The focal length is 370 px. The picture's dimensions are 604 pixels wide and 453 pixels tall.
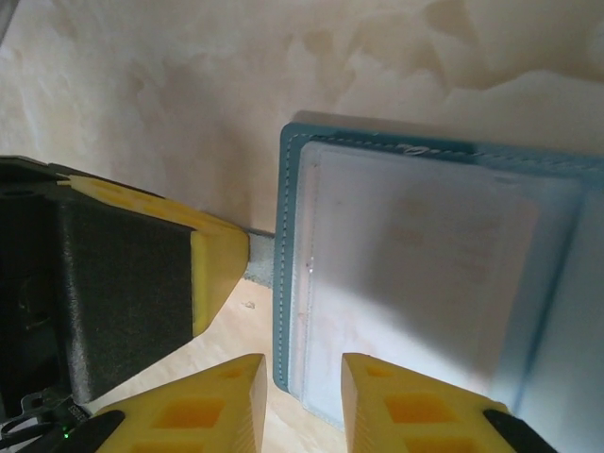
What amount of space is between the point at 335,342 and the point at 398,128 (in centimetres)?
7.0

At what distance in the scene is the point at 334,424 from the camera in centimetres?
13.9

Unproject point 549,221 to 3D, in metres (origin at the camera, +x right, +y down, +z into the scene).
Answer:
(0.056, -0.002, 0.083)

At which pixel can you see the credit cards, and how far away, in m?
(425, 255), 0.098 m

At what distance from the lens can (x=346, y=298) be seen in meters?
0.12

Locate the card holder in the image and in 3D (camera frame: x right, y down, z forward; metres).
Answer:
[291,236], at (-0.004, 0.002, 0.126)

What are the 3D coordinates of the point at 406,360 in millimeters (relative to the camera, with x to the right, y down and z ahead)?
(31, 39, 109)

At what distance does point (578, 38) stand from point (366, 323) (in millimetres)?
86

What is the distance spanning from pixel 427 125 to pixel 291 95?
45 mm

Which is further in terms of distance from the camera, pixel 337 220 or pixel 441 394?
pixel 337 220

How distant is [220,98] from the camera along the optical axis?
0.14m

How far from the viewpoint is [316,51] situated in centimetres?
11.0

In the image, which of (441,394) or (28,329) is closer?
(441,394)

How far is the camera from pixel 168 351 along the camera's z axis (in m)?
0.11

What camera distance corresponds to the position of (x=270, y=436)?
6.73 inches

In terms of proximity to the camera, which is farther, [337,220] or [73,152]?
[73,152]

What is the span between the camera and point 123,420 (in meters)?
0.06

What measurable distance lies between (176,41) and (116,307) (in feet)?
0.34

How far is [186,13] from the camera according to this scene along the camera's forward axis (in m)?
0.14
